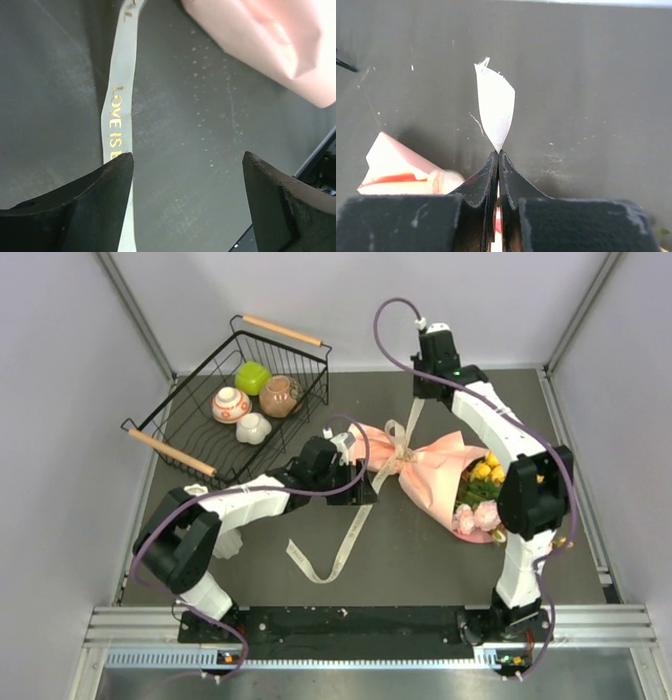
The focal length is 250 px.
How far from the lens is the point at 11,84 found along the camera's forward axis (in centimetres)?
15.9

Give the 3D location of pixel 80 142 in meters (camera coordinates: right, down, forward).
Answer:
(-0.064, 0.012, 0.189)

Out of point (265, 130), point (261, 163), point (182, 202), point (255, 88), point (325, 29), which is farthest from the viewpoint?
point (265, 130)

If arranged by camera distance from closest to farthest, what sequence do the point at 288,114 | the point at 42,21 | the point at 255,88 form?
the point at 42,21, the point at 255,88, the point at 288,114

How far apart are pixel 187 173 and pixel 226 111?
8.1 centimetres

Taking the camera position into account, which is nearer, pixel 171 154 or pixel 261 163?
pixel 261 163

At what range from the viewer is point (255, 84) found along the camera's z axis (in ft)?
0.96

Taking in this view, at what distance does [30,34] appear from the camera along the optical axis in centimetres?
16.0

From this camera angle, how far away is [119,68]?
193 millimetres

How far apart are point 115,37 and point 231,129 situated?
16.4cm

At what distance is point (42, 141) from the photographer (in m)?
0.17

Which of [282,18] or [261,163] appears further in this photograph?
[282,18]

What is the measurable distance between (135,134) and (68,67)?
0.241ft

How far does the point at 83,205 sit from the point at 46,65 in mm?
117

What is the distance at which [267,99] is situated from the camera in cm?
31.1

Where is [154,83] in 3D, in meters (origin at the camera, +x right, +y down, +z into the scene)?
(-0.011, -0.036, 0.215)

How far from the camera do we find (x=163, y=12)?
208mm

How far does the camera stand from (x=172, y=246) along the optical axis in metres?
0.26

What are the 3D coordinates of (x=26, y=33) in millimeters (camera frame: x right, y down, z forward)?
(-87, -57, 159)

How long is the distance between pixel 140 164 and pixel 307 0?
184mm

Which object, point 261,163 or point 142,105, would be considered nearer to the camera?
point 261,163

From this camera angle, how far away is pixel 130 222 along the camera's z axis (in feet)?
0.74

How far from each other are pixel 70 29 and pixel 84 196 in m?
0.13
